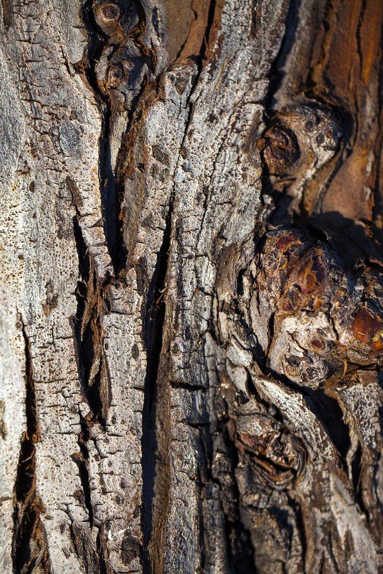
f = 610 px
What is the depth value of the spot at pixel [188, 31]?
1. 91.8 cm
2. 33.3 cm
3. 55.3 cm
2
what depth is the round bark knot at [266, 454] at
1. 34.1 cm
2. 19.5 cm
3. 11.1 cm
1
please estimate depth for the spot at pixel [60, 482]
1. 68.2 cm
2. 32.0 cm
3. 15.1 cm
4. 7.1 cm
2
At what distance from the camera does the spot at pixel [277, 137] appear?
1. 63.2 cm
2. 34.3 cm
2
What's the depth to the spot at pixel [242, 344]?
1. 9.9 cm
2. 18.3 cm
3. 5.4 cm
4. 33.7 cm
4
